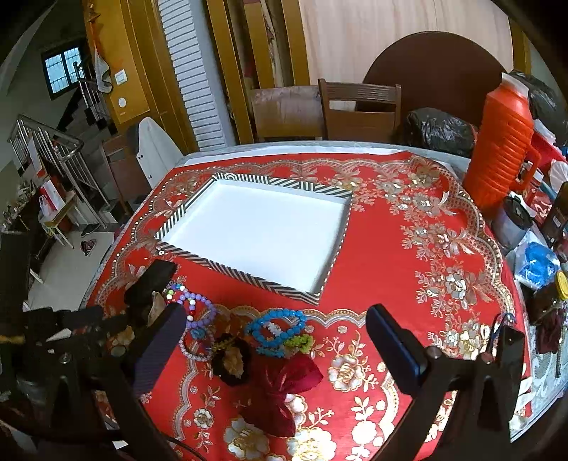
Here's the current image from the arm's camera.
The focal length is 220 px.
(1) Which has the larger distance to the camera, the dark red bow at <280, 389> or the spot at pixel <350, 341>?
(A) the dark red bow at <280, 389>
(B) the spot at pixel <350, 341>
Solution: B
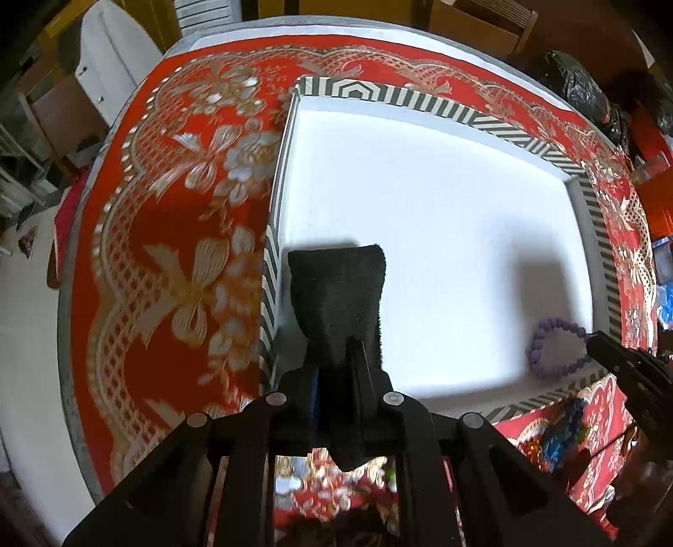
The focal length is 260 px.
(2) Which has the larger distance to the camera, the red floral desk cloth at <168, 236> or the black cloth pouch at <339, 286>?
(A) the black cloth pouch
(B) the red floral desk cloth
Solution: B
